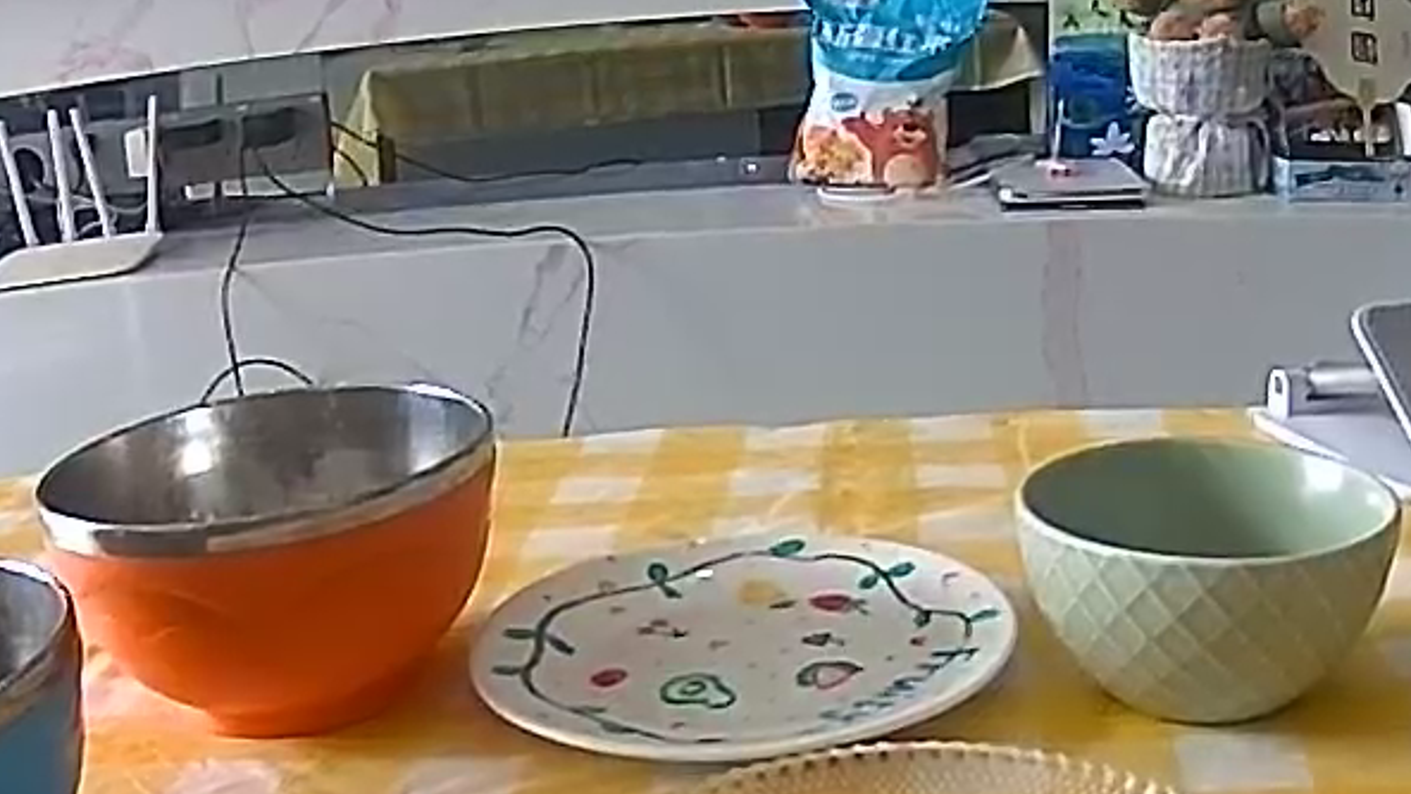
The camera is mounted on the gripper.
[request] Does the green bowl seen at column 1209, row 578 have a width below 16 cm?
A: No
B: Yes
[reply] B
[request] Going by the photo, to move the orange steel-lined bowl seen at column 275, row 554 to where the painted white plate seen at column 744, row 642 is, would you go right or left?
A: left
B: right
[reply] B
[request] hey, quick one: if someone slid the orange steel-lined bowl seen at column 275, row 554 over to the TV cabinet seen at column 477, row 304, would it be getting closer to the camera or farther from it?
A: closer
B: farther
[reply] B
